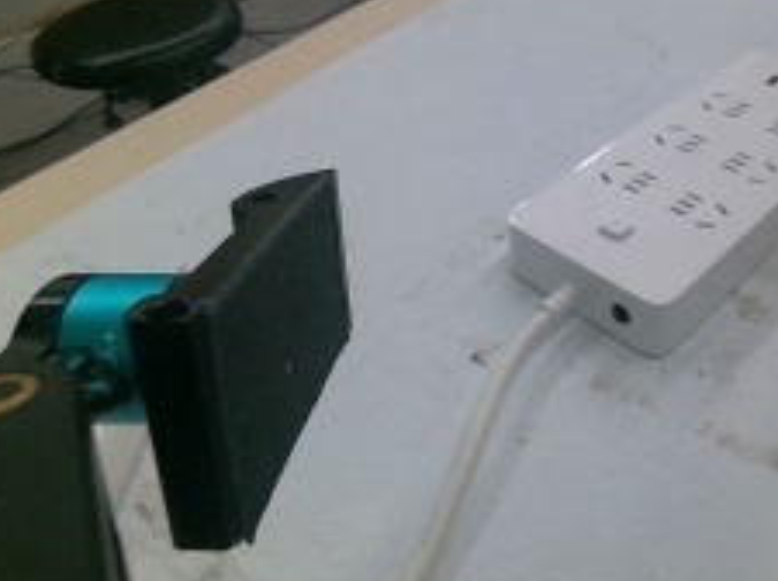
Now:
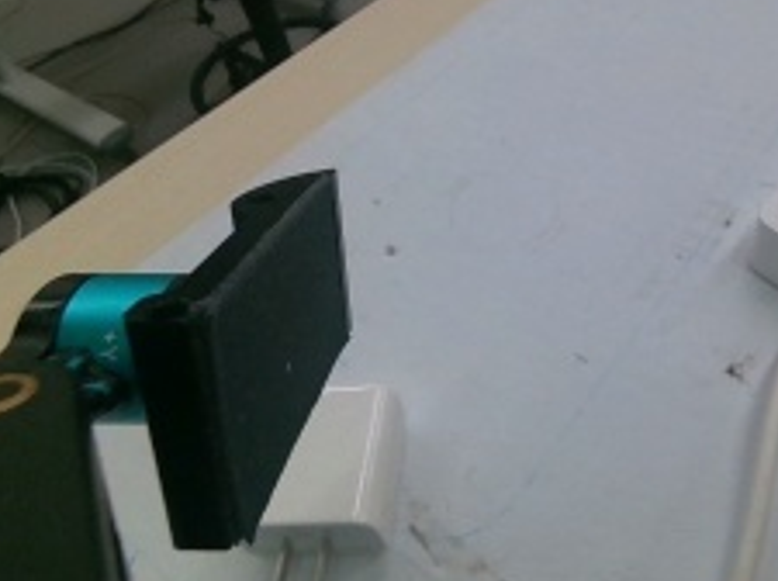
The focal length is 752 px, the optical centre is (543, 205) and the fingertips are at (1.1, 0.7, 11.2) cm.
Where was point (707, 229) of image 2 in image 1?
[479, 243]
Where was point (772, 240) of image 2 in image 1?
[520, 239]
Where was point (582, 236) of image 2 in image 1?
[364, 252]
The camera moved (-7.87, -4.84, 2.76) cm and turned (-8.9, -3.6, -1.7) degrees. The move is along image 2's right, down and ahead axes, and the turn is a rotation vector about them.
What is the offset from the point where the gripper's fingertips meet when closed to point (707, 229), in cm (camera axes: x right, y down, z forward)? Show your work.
Match in image 1: (479, 243)
Lens distortion: small
With the camera's turn undone = (479, 243) rotated by (8.9, 3.6, 1.7) degrees = (527, 125)
Shift in x = 527 - 707 = -180 px
Pixels from centre = 527 - 543 = -16 px
Depth = (focal length × move right - pixels from centre × move ahead) / shift = (752 × (-7.87) - (-16) × 2.76) / (-180) = (-5918.24 - (-44.16)) / (-180) = -5874.08 / (-180) = 32.6 cm
Right of the camera = (x - centre x) × depth / focal length = (707 - 543) × 32.6 / 752 = 7.1 cm
Down from the camera = (y - centre y) × depth / focal length = (229 - 205) × 32.6 / 752 = 1.0 cm
Offset = (right, down, depth) - fingertips = (7.1, 1.0, 32.6) - (1.1, 0.7, 11.2) = (6.0, 0.3, 21.4) cm
Between the fingers? no
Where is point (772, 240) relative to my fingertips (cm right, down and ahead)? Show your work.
Match in image 1: (520, 239)
Lens distortion: small
With the camera's turn undone = (520, 239) rotated by (8.9, 3.6, 1.7) degrees = (568, 122)
Shift in x = 568 - 772 = -204 px
Pixels from centre = 568 - 543 = 25 px
Depth = (focal length × move right - pixels from centre × move ahead) / shift = (752 × (-7.87) - 25 × 2.76) / (-204) = (-5918.24 - 69) / (-204) = -5987.24 / (-204) = 29.3 cm
Right of the camera = (x - centre x) × depth / focal length = (772 - 543) × 29.3 / 752 = 8.9 cm
Down from the camera = (y - centre y) × depth / focal length = (240 - 205) × 29.3 / 752 = 1.4 cm
Offset = (right, down, depth) - fingertips = (8.9, 1.4, 29.3) - (1.1, 0.7, 11.2) = (7.8, 0.7, 18.1) cm
Between the fingers? no
